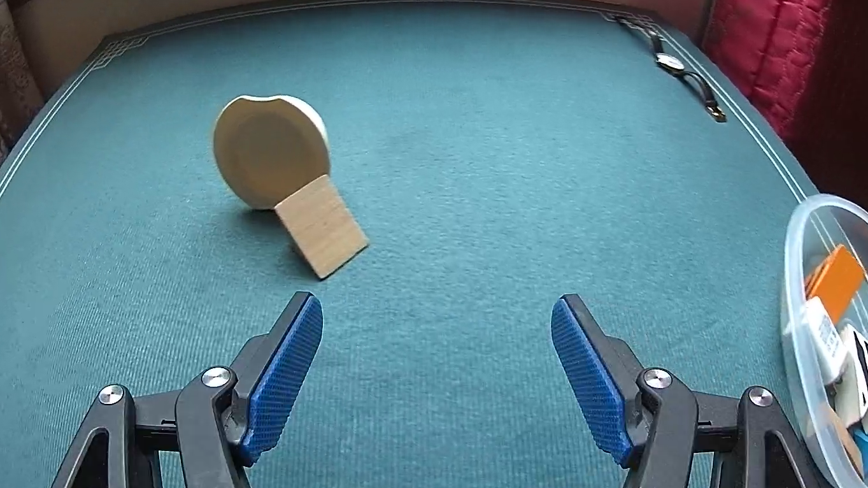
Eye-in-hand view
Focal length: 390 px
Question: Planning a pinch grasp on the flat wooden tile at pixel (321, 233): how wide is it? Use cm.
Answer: 3.0 cm

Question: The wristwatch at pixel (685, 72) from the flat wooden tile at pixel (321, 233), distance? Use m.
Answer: 0.349 m

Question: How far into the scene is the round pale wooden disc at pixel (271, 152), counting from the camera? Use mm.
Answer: 180 mm

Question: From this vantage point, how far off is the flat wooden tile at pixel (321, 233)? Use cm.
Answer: 17.4 cm

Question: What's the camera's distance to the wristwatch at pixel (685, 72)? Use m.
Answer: 0.308 m

